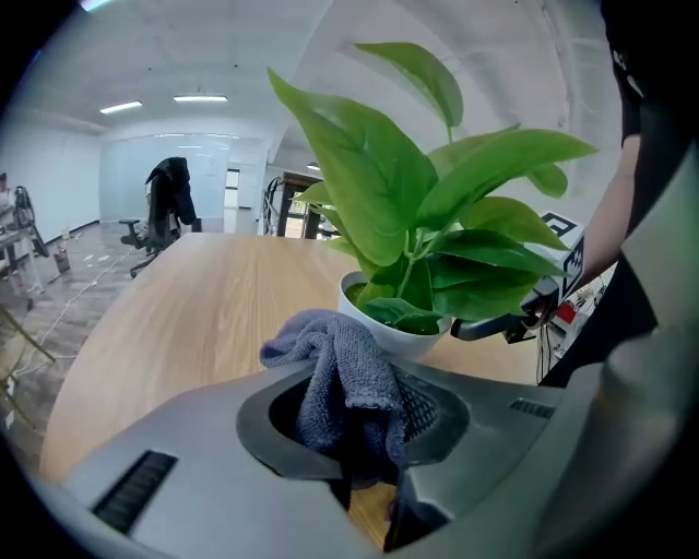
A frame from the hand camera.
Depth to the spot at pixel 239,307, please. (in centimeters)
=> 21.6 cm
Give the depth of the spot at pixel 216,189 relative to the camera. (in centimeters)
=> 315.0 cm
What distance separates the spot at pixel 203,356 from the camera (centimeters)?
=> 13.1 cm
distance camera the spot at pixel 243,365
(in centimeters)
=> 14.0 cm
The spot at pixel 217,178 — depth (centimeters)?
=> 306.9 cm
